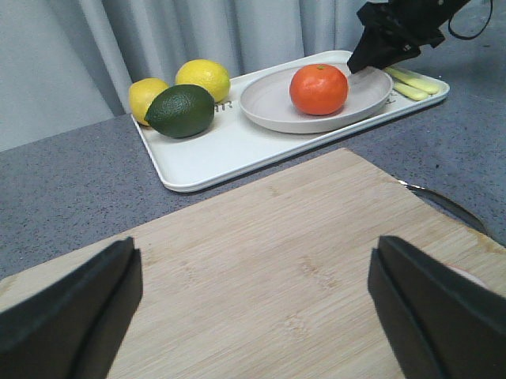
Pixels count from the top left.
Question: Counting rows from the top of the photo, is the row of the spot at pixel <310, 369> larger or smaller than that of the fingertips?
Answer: larger

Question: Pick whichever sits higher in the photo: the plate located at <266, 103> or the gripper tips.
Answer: the plate located at <266, 103>

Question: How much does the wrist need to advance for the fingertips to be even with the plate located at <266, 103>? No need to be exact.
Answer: 45 cm

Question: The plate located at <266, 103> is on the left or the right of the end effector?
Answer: right

